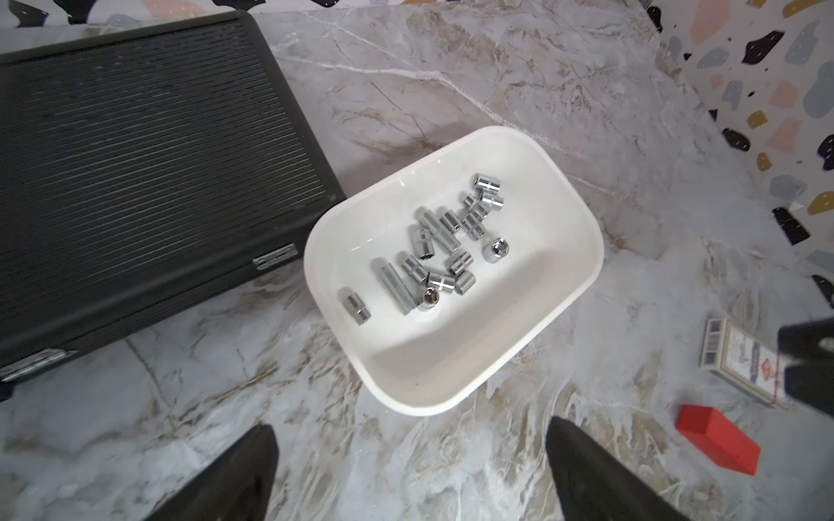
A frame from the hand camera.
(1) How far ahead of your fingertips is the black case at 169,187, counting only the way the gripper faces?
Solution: About 15 cm.
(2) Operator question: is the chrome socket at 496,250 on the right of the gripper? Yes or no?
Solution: Yes.
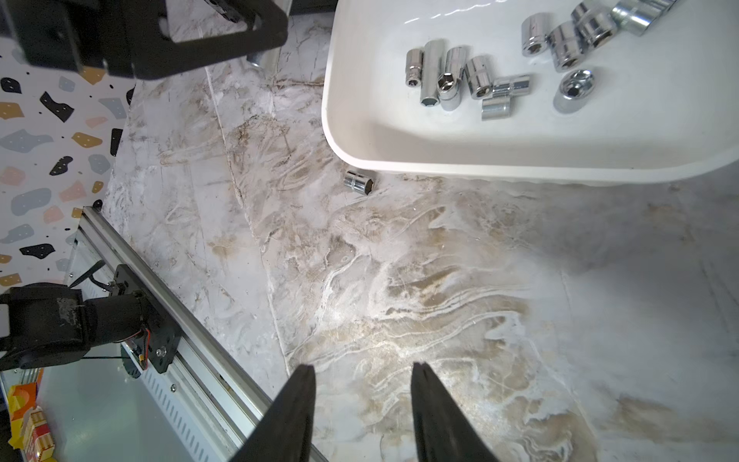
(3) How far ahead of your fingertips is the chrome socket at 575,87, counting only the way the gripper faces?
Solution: About 14 cm.
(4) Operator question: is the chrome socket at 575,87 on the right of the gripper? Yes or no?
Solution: Yes.
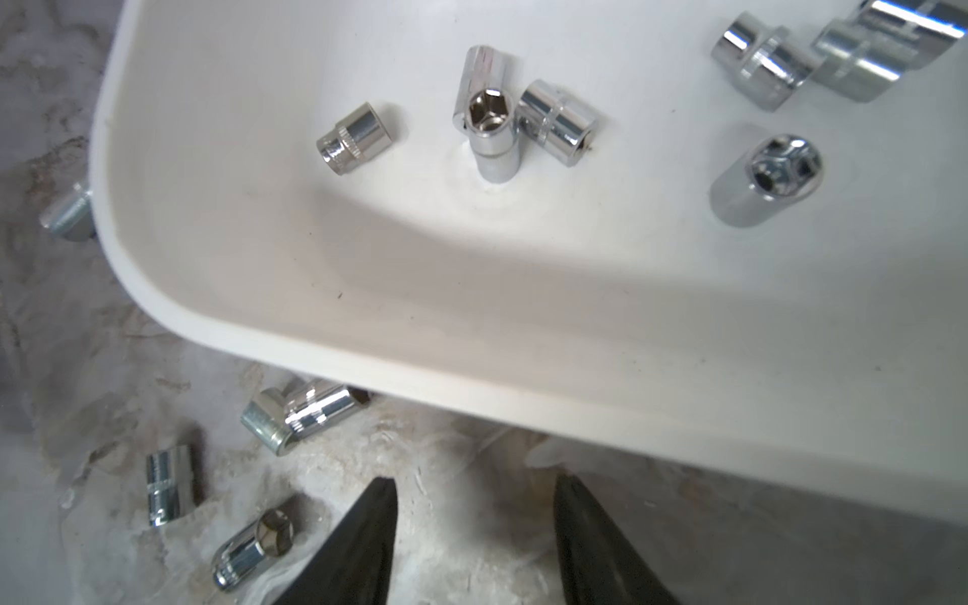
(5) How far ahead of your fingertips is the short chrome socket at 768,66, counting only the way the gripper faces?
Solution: About 7 cm.
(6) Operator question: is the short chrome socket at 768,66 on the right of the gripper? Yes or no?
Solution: Yes.
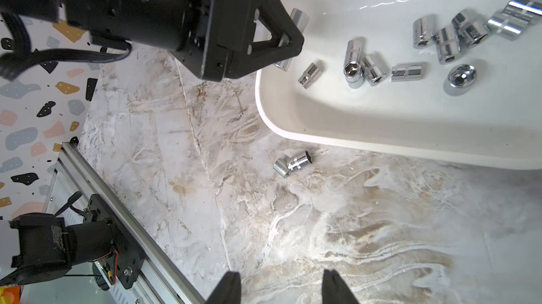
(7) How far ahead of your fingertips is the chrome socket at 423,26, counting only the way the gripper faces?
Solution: About 18 cm.
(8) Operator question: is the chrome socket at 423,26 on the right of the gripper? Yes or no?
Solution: Yes.
